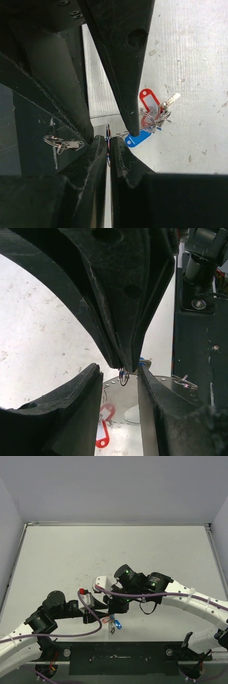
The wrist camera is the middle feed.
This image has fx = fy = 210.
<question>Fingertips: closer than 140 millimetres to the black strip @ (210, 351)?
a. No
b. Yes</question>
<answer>a</answer>
